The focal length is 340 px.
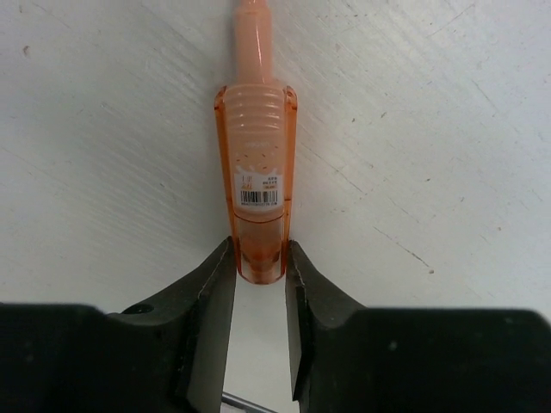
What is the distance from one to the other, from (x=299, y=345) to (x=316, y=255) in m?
0.087

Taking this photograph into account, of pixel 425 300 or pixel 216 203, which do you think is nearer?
pixel 216 203

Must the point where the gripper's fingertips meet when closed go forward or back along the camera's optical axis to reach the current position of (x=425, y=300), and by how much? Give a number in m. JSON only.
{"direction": "forward", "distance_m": 0.025}

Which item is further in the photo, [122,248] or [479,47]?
[122,248]

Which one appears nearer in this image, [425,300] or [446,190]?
[446,190]

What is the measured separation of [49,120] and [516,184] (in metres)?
0.182

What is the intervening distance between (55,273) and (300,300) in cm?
13.9

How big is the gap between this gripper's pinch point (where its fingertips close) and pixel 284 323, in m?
0.058

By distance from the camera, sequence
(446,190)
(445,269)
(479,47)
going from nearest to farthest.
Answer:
(479,47) < (446,190) < (445,269)

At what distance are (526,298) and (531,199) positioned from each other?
0.066 m

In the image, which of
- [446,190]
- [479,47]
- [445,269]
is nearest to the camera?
[479,47]

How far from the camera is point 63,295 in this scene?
17.2 cm

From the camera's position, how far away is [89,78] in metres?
0.112

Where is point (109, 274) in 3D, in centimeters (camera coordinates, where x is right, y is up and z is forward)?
(-8.1, -3.0, 16.3)

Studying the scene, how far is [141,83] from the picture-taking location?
0.371 feet

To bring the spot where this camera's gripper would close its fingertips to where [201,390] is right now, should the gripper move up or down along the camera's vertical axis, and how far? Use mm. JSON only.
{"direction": "down", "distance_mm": 25}

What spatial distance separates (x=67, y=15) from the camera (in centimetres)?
10.2

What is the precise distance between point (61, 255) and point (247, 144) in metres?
0.111

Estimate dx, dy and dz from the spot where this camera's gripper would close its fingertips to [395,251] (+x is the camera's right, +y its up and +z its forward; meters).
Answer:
(0.062, -0.002, 0.006)

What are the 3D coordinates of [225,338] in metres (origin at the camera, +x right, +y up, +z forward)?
(-0.017, -0.043, 0.113)

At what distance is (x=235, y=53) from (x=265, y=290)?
0.110 m

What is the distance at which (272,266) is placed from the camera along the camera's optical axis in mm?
139

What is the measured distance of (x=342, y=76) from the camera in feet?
0.369

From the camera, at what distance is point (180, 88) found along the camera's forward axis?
0.375 ft

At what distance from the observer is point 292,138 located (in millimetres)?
117

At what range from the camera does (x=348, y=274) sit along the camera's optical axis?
6.43 inches

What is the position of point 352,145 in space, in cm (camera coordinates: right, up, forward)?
(2.9, 2.5, 12.6)
